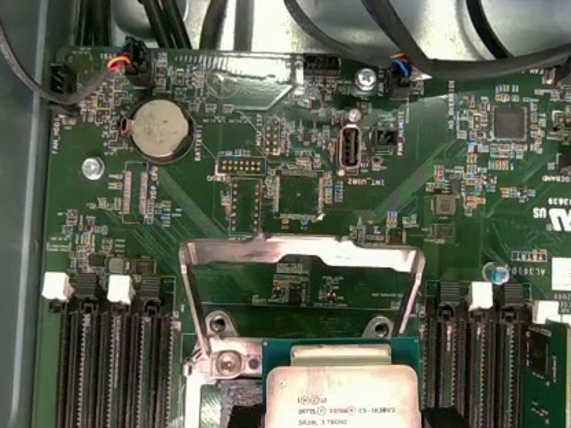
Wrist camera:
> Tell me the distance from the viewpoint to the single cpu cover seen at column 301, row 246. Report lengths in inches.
7.5 inches
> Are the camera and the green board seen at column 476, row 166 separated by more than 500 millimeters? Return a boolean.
false
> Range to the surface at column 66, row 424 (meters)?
0.185 meters
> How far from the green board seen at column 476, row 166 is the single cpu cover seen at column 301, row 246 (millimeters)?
68 millimeters
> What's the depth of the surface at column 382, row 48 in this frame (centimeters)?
20.6 centimeters
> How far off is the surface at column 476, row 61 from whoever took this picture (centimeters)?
18.4 centimeters
